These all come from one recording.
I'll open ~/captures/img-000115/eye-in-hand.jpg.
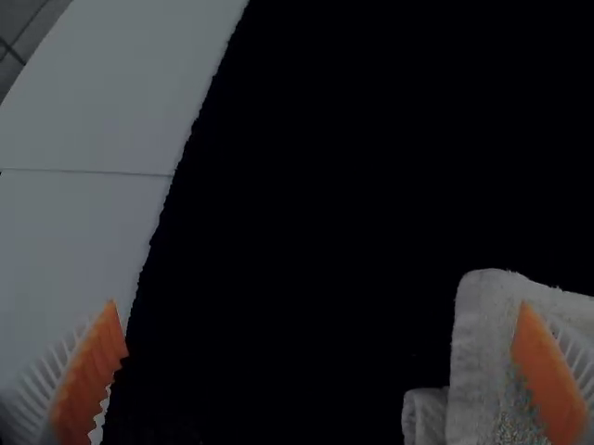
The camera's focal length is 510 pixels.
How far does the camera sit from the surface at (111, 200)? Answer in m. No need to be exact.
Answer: 0.28
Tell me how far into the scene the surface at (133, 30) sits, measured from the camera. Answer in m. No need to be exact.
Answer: 0.37
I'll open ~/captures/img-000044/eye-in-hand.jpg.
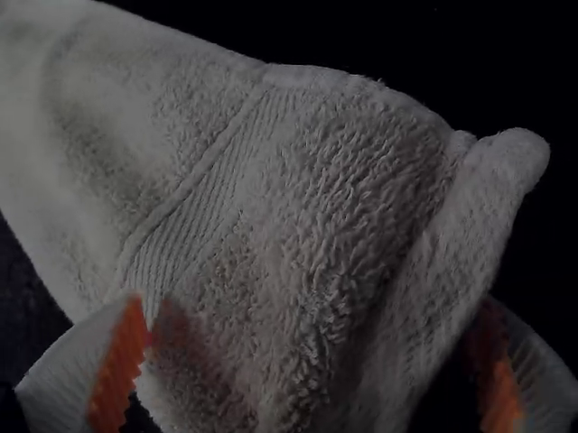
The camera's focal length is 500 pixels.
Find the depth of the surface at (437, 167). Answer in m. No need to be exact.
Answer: 0.10
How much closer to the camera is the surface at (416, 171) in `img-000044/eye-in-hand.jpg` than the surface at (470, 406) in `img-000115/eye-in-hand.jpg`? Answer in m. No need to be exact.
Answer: 0.07
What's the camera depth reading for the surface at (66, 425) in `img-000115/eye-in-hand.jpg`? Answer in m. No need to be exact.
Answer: 0.09
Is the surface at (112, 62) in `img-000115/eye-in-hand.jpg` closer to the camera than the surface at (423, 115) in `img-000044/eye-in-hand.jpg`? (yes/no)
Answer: No.
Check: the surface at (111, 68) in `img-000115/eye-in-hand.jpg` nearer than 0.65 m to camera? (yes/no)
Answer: Yes.
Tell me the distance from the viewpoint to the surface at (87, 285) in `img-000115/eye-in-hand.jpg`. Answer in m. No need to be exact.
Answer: 0.25
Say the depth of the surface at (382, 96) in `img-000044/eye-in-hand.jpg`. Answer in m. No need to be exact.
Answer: 0.11
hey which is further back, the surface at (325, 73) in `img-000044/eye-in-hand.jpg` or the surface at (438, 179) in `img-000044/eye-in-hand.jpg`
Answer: surface at (325, 73) in `img-000044/eye-in-hand.jpg`
